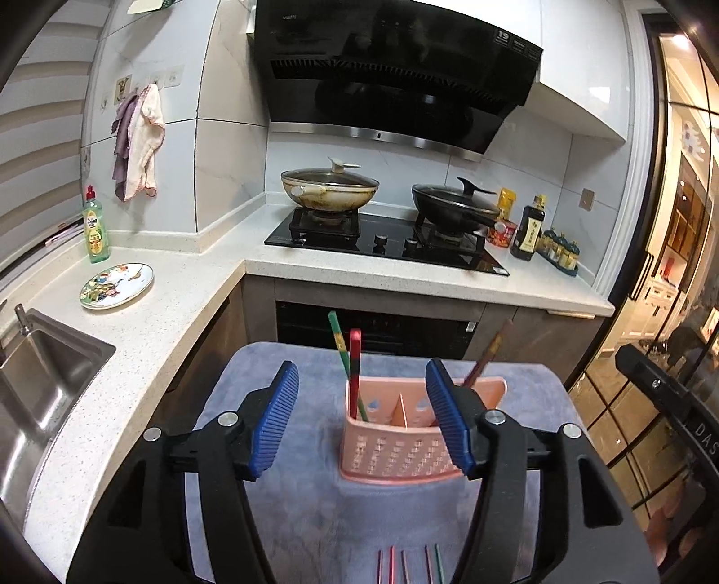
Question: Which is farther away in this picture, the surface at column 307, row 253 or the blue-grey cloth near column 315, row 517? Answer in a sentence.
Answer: Comparing the blue-grey cloth near column 315, row 517 and the surface at column 307, row 253, the more distant object is the surface at column 307, row 253.

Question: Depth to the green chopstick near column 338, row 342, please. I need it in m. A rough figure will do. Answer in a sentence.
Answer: The distance from the camera to the green chopstick near column 338, row 342 is 0.27 m.

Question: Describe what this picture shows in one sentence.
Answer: A kitchen with pans on a black stove under a range hood, and a pink utensil holder with sticks in it on a blue-grey surface in front of a black and blue gripper.

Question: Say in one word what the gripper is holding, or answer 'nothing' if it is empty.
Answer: Nothing

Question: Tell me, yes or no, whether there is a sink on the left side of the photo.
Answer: Yes, there is a sink.

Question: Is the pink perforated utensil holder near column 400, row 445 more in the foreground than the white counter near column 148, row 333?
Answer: yes

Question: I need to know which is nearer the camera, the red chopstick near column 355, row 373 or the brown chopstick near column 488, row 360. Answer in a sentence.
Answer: Of the red chopstick near column 355, row 373 and the brown chopstick near column 488, row 360, the one in front from the camera's view is the red chopstick.

